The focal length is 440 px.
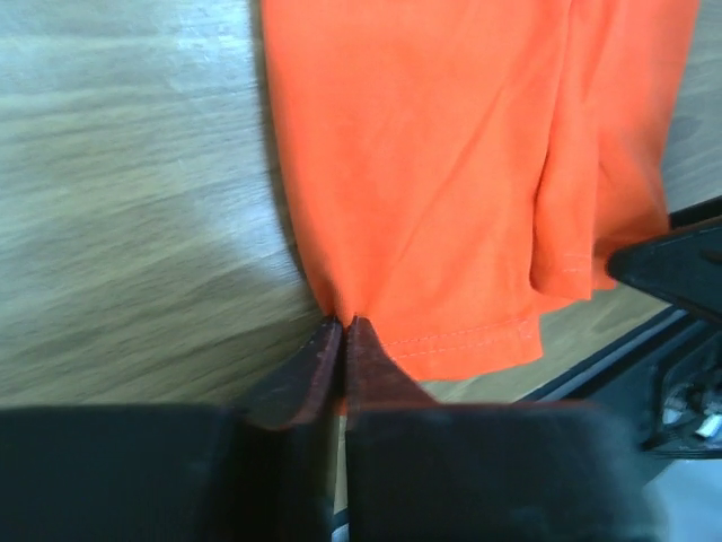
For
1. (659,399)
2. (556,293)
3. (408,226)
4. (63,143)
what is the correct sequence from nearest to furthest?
(63,143) < (408,226) < (556,293) < (659,399)

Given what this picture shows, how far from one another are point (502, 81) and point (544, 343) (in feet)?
0.418

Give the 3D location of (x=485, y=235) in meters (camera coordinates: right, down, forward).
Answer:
(0.047, -0.016, 0.171)

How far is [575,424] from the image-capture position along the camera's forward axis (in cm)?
3.3

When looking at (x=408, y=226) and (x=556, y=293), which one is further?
(x=556, y=293)

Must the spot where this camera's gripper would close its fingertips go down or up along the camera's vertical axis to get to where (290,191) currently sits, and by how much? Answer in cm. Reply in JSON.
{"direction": "up", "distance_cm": 4.1}

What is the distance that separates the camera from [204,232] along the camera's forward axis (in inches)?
4.75

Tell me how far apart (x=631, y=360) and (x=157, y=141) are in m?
0.293

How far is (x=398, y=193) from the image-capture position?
5.82 inches

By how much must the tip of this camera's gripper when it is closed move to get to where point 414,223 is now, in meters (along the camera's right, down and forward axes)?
(0.023, -0.035, 0.004)

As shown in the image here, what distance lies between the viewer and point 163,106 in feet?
0.351

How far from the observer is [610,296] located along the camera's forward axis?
0.796ft

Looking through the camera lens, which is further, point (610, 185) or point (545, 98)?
point (610, 185)

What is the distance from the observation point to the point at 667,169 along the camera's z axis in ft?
0.777

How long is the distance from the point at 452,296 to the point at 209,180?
0.318 ft

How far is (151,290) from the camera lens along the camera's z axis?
118 millimetres

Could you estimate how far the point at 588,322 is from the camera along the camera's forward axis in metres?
0.238

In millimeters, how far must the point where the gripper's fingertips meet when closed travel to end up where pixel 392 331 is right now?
19

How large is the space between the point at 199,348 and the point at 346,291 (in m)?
0.048

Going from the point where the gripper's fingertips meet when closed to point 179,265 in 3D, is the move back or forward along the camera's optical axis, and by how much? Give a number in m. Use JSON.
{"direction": "back", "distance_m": 0.030}

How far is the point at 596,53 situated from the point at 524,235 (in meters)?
0.080

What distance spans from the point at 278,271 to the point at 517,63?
0.115m

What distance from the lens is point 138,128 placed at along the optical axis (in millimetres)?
106

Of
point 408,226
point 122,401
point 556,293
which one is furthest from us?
point 556,293

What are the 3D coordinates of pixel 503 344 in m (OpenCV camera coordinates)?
(0.059, 0.029, 0.186)

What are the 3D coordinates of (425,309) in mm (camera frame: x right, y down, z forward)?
(23, 12, 164)

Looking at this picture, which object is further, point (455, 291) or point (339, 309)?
point (455, 291)
